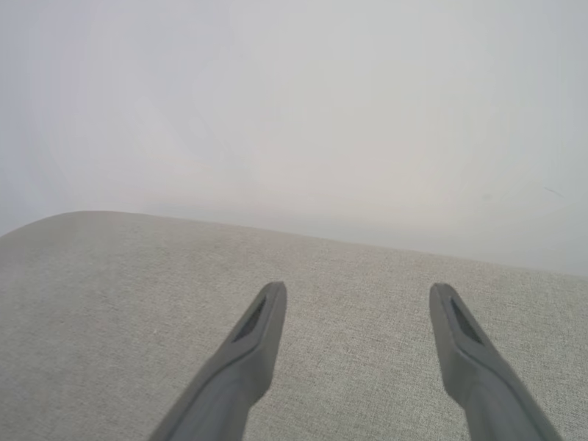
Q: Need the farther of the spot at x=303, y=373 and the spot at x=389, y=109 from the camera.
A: The spot at x=389, y=109
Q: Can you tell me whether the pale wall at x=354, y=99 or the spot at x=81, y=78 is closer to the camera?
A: The pale wall at x=354, y=99
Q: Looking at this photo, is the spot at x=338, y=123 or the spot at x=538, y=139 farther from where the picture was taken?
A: The spot at x=338, y=123
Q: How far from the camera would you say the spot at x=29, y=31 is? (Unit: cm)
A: ~66.0 cm
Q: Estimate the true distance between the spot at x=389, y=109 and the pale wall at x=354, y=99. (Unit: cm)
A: ~4.8 cm
